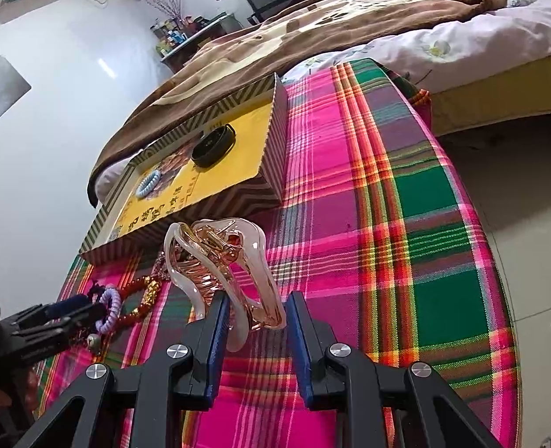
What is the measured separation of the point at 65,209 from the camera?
119.5cm

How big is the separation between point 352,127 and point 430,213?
0.12 metres

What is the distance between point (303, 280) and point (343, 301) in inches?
1.23

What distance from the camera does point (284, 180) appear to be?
235 mm

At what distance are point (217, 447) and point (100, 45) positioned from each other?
8.185 feet

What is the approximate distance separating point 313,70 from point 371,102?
0.31m

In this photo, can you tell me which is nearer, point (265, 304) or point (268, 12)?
point (265, 304)

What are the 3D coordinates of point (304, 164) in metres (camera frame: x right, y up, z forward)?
(0.026, 0.053, 0.236)

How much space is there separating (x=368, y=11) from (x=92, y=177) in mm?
1138

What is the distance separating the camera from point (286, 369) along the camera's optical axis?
0.13m

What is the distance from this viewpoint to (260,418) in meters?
0.12

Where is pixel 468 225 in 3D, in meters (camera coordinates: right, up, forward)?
(0.111, 0.000, 0.127)

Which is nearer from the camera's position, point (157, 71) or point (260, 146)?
point (260, 146)

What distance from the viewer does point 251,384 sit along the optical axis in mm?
135

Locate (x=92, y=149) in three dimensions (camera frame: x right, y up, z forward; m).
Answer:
(-1.165, 0.493, 1.411)

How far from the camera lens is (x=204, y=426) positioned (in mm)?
127

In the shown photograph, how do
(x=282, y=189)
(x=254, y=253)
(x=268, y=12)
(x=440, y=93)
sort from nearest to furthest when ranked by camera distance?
1. (x=254, y=253)
2. (x=282, y=189)
3. (x=440, y=93)
4. (x=268, y=12)

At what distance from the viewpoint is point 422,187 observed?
0.16m

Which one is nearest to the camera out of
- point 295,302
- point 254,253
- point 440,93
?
point 295,302

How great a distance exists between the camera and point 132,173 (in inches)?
18.13

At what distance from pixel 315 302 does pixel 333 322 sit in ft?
0.06

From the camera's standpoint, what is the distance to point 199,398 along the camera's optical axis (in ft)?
0.20

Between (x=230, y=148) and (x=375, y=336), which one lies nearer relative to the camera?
(x=375, y=336)
